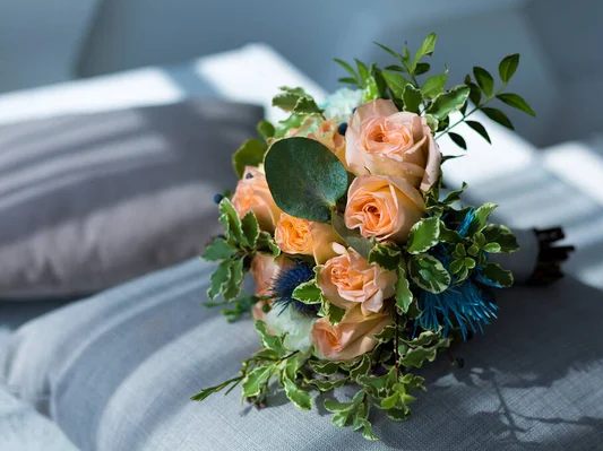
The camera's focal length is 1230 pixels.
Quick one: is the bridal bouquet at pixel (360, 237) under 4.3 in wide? No.
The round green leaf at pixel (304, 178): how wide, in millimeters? Approximately 59 mm.
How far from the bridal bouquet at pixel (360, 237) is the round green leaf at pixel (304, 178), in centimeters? Approximately 5.6 cm.
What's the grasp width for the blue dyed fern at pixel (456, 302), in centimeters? Approximately 5.2 cm.
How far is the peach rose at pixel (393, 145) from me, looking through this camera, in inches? Approximately 32.3 in.
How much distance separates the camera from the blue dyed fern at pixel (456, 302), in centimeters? Approximately 84.4 cm.
